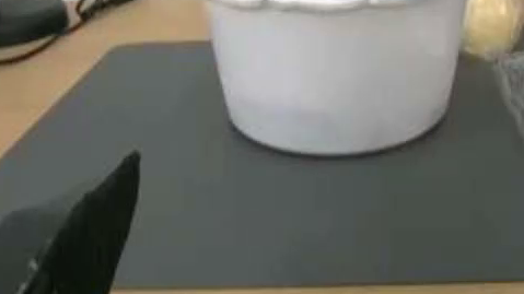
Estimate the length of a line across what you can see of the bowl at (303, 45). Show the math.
Actual size ≈ 18.0 cm
Endpoints: (212, 45), (460, 45)
Apparent size = 460 - 212 = 248 px
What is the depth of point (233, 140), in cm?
41.5
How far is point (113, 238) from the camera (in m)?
0.11
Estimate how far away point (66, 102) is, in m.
0.50
